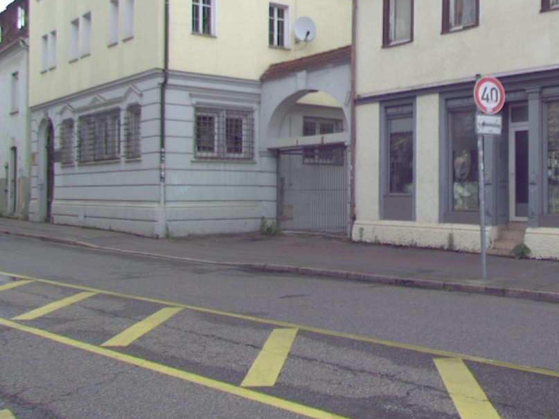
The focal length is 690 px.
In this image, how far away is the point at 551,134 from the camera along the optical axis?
42.5 feet

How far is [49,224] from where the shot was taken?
28.3m

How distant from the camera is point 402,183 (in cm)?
1636

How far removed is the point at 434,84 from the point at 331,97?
7.66 metres

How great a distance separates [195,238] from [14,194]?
15.1 metres

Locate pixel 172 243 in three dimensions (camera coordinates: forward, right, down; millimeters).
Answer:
(18957, -2746, 851)

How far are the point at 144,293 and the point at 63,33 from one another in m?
18.0

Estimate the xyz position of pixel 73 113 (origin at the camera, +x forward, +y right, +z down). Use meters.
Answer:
(25.03, -6.95, -3.25)

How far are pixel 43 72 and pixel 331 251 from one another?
54.9ft

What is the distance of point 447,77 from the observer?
14862mm

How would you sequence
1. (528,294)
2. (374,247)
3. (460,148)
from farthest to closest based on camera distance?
1. (374,247)
2. (460,148)
3. (528,294)

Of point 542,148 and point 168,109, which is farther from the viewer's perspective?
point 168,109

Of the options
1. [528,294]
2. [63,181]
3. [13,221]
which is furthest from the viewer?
[13,221]

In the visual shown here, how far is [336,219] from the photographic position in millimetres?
22972

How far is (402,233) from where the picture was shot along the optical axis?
1594 centimetres

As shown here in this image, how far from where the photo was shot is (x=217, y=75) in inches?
804

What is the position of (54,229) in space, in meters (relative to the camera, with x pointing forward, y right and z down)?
(24.90, -7.46, 0.62)

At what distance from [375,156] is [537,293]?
7.93 m

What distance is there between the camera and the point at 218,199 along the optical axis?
67.9ft

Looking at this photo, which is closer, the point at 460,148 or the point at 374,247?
the point at 460,148

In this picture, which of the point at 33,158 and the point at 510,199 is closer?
the point at 510,199

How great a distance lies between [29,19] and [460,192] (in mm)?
23888

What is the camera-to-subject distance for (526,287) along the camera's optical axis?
9900 millimetres
